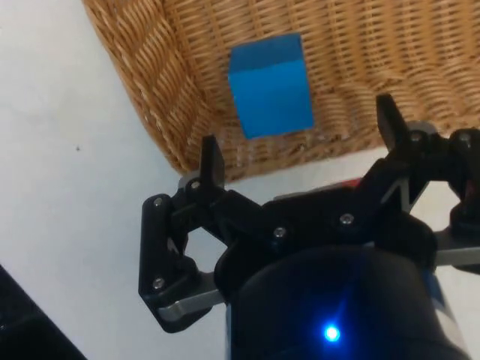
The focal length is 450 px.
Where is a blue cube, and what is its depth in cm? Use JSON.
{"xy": [267, 73], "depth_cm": 28.9}
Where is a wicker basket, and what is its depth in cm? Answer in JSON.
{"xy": [414, 49], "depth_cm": 33.0}
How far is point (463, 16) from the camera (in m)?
0.315
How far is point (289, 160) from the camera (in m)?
0.334
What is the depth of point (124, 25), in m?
0.291
